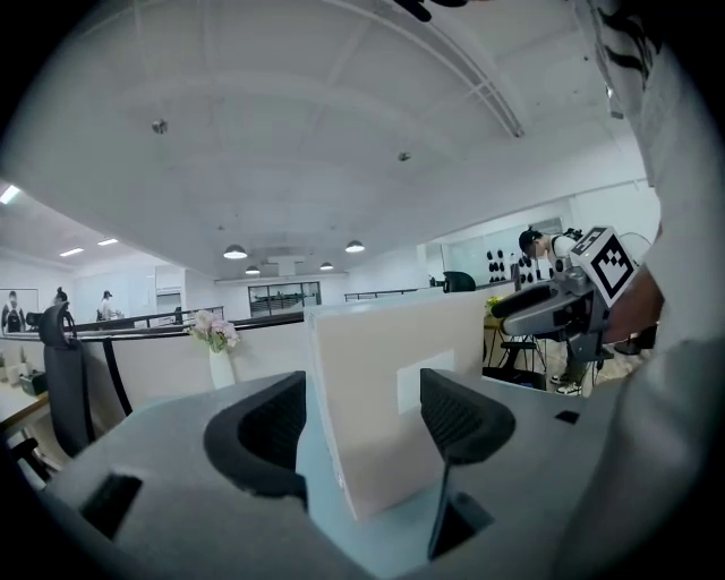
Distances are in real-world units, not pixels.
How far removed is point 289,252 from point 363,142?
4.803 meters

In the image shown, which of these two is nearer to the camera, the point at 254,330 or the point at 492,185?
the point at 254,330

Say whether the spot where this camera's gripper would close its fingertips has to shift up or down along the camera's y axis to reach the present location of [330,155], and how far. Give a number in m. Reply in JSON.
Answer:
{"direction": "up", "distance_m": 2.414}

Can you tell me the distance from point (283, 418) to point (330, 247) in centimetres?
688.2

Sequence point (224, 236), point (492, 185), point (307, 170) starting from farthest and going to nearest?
point (224, 236), point (307, 170), point (492, 185)

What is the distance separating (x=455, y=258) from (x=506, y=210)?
2844 mm

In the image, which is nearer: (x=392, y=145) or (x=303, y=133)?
(x=303, y=133)

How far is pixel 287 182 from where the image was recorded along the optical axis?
3.048 metres

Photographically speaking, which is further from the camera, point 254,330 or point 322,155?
point 322,155

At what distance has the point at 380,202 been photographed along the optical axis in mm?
4156

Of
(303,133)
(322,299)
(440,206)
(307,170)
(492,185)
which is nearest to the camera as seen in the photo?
(303,133)

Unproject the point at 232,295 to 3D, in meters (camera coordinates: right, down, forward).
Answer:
(-5.036, 0.276, 5.762)

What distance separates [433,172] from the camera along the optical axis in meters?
3.189

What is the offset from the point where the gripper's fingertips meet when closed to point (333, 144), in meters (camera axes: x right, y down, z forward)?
(-0.476, -2.451, 2.224)

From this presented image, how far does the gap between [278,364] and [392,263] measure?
521.4 centimetres

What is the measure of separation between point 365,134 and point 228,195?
9.757 feet

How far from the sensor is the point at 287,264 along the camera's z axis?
242.88 inches

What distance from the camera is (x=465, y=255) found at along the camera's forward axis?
4.742 m

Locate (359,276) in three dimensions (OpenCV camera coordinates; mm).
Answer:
(-88, -471, 7196)

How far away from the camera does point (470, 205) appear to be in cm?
275.2

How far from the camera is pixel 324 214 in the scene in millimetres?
4424

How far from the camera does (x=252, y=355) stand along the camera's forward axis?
0.547 m

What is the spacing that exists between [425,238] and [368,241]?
95.09 inches

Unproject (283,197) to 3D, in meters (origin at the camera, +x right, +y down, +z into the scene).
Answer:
(-1.783, -2.073, 3.451)

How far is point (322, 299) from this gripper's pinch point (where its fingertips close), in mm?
7796

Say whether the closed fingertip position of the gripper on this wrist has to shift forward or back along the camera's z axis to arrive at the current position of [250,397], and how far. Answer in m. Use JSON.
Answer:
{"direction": "back", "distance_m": 0.056}

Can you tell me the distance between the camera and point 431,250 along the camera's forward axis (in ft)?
16.669
